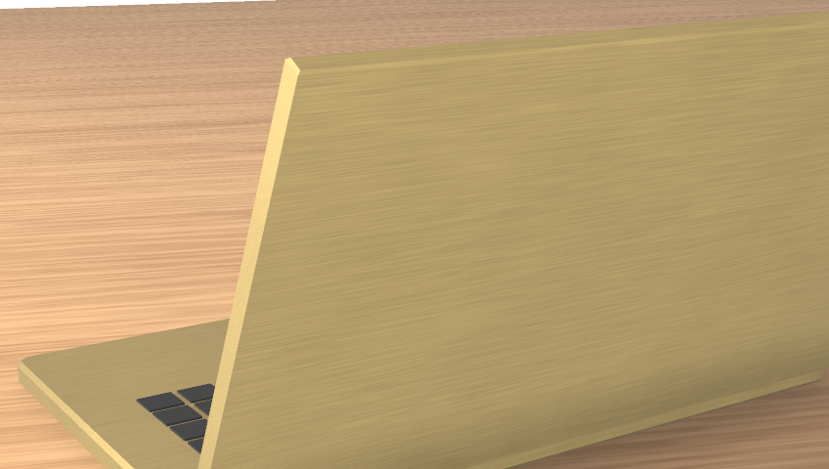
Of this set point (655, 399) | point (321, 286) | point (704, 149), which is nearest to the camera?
point (321, 286)

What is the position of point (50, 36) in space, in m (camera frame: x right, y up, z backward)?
(-0.601, 0.327, -2.255)

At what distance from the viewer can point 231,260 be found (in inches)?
34.23

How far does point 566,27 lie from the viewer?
7.423 ft

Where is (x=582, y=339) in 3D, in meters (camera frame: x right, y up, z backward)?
(0.063, -0.040, -0.514)

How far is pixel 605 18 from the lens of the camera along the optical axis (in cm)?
241.8

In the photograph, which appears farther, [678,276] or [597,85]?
[678,276]

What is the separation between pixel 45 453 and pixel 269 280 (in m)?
0.217

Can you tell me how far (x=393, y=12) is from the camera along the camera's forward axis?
8.531 feet

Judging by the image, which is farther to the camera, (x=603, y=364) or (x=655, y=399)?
(x=655, y=399)

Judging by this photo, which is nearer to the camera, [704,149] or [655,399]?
[704,149]

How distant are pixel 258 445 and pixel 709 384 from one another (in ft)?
0.734

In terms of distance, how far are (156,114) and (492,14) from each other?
3.918 ft

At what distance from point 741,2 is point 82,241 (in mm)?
2024

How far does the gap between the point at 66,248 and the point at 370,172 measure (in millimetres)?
554

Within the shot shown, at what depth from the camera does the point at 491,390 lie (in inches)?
19.94

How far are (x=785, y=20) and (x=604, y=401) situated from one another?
178mm

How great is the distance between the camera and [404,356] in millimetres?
465

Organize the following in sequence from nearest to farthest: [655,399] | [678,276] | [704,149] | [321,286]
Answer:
[321,286], [704,149], [678,276], [655,399]

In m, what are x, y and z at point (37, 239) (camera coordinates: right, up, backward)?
(-0.256, -0.004, -0.929)

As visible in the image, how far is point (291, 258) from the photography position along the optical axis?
40.4cm

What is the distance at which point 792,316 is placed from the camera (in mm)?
587

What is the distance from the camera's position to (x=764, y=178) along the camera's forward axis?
503mm
